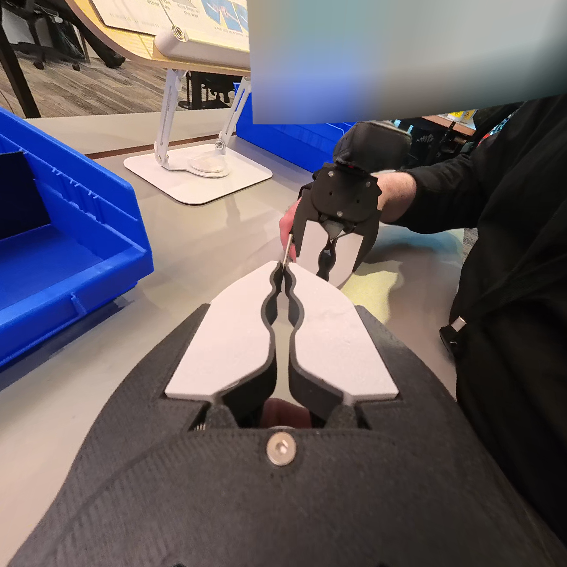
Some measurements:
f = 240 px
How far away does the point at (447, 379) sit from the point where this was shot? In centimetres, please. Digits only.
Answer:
24.8
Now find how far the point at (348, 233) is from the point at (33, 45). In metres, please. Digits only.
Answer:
4.771
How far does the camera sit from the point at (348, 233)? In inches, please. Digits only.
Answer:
10.2
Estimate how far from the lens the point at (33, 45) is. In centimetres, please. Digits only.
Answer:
278.0
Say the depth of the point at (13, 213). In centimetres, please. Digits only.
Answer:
23.0
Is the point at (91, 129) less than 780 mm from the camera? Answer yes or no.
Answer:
Yes.
